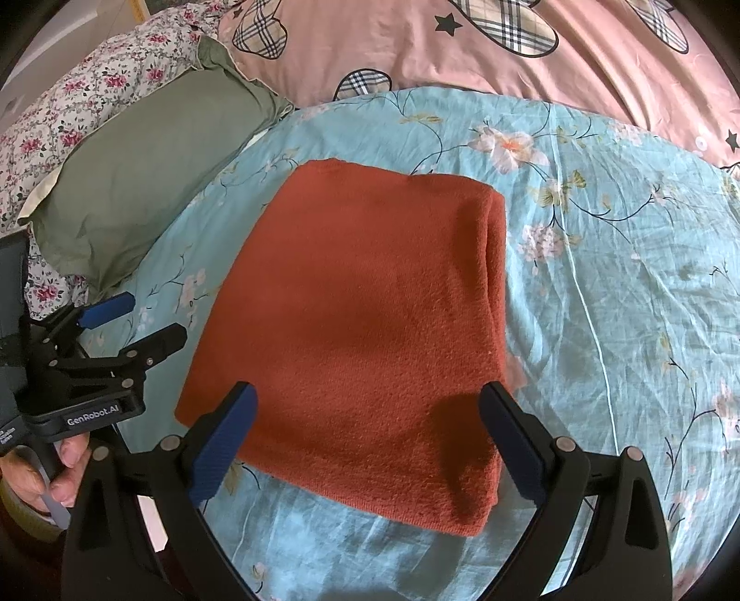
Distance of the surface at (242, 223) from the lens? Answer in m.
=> About 0.350 meters.
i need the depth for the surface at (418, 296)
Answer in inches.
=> About 7.2 inches.
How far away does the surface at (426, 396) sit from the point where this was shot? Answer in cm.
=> About 15.2 centimeters.
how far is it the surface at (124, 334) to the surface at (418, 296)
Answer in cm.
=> About 39.9 centimeters.
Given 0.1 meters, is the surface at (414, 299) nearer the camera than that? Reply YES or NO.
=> NO.
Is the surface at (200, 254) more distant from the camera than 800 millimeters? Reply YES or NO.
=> NO.
